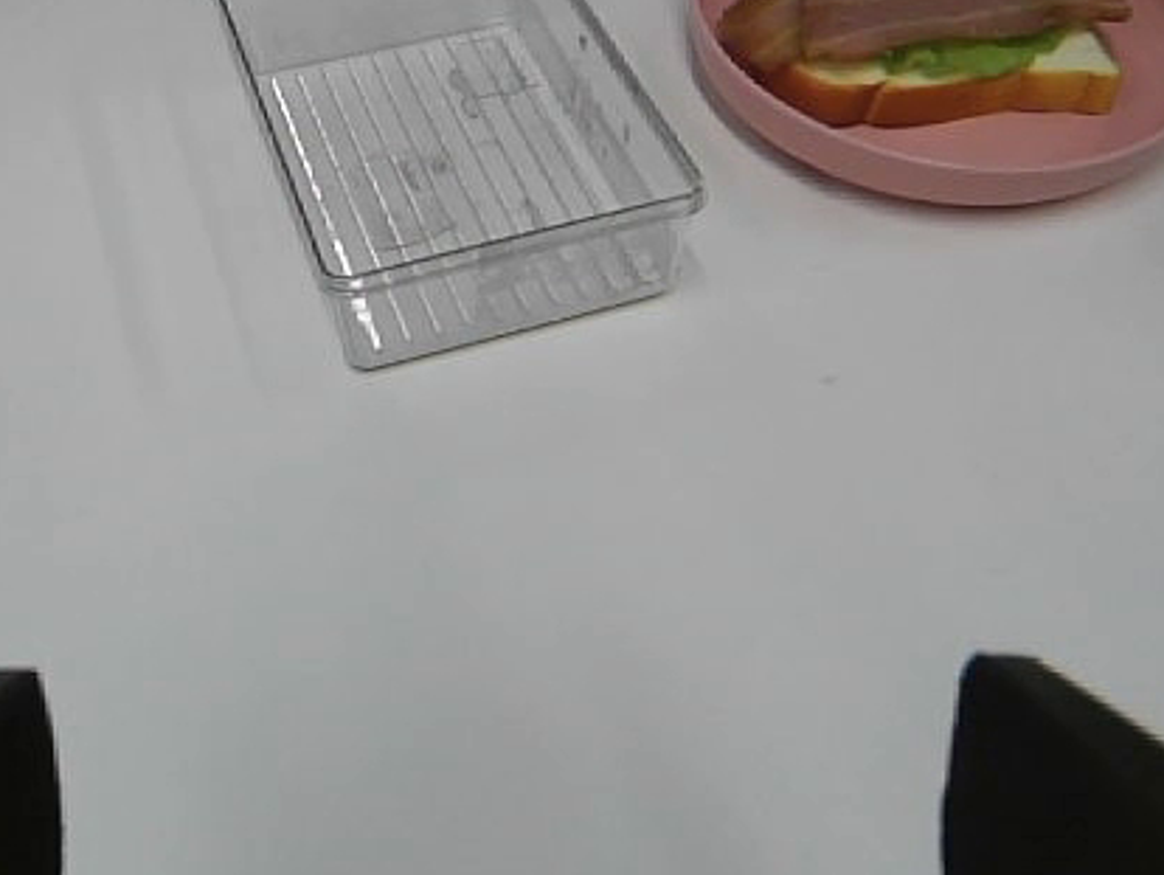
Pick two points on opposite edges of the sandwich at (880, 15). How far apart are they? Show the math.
Real size ≈ 16.3 cm
Opposite edges: (717, 26), (1127, 0)
Size in the image = √((1127 - 717)² + (26 - 0)²) = 411 px
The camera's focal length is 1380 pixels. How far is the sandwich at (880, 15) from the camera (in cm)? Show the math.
Depth = focal length × real size / size in the image = 1380 × 16.3 / 411 = 54.7 cm
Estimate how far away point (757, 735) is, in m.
0.39
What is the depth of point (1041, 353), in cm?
47.9
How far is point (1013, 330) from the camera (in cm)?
48.6
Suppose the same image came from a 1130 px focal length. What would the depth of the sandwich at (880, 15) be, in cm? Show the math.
Depth = focal length × real size / size in the image = 1130 × 16.3 / 411 = 44.8 cm
